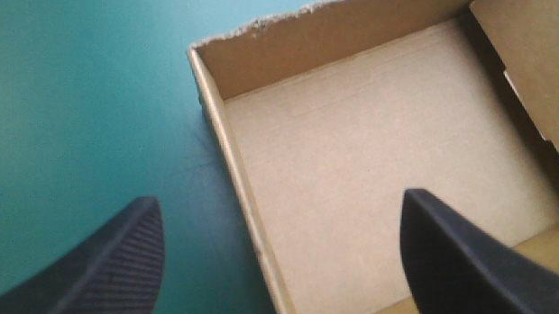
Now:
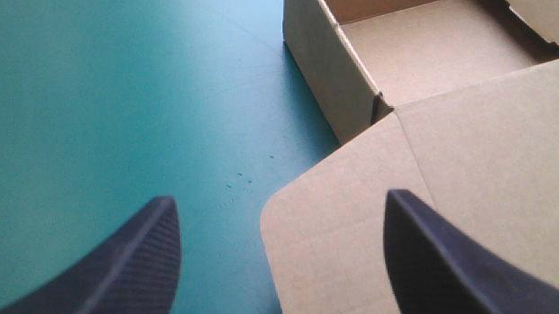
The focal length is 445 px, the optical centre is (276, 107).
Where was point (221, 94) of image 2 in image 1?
hidden
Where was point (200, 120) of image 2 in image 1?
hidden
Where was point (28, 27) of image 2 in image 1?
out of view
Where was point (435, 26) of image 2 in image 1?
[405, 84]
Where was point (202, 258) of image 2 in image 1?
out of view
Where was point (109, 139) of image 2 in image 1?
out of view
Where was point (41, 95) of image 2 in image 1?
out of view
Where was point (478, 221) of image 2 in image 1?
out of view
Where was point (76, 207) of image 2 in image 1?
out of view
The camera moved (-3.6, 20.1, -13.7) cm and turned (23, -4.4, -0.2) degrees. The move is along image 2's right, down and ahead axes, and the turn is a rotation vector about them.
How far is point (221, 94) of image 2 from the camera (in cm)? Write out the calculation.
In image 1: hidden, so can't triangulate
Depth ≈ 39.8 cm
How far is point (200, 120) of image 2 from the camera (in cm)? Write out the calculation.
In image 1: hidden, so can't triangulate
Depth ≈ 37.9 cm
